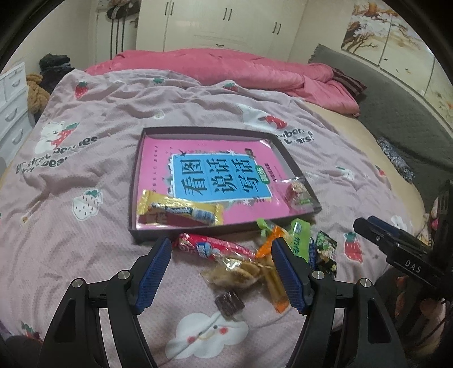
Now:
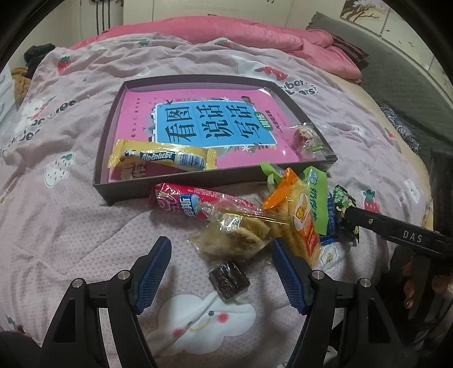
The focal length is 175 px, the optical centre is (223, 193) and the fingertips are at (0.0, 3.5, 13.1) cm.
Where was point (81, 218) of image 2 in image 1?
[115, 252]
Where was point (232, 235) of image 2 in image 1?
[233, 273]
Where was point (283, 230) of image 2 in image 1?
[269, 271]
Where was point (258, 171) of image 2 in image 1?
[254, 225]
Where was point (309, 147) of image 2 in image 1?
[298, 200]
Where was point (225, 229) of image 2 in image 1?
[229, 269]
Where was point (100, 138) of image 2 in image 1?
[128, 187]
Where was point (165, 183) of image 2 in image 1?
[185, 233]
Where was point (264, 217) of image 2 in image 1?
[256, 263]
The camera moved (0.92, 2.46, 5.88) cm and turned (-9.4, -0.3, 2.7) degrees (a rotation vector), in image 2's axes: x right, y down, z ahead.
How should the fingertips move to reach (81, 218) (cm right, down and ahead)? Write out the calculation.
In image 1: (115, 252)
Lens distortion: too large to triangulate
Depth: about 13.0 cm
Right of the camera: about -14.0 cm
Down from the camera: about 2.5 cm
Offset = (right, down, depth) - fingertips = (-14.0, 2.5, 13.0) - (0.0, 3.5, 13.1) = (-14.0, -1.0, -0.1) cm
Between the fingers? no
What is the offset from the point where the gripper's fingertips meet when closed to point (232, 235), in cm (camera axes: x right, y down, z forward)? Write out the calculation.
In image 1: (233, 273)
Lens distortion: small
Without the rotation = (233, 273) rotated by (9.4, 0.3, -2.7) degrees = (236, 240)
Shift in y = 240 - 235 = 5 px, too small to triangulate
Depth: about 11.9 cm
Right of the camera = (x - centre x) * depth / focal length = (232 - 223) * 11.9 / 175 = 0.6 cm
Down from the camera = (y - centre y) * depth / focal length = (235 - 193) * 11.9 / 175 = 2.9 cm
Offset = (right, down, depth) - fingertips = (0.6, 2.9, 11.9) - (0.0, 3.5, 13.1) = (0.6, -0.6, -1.2) cm
Between the fingers? yes
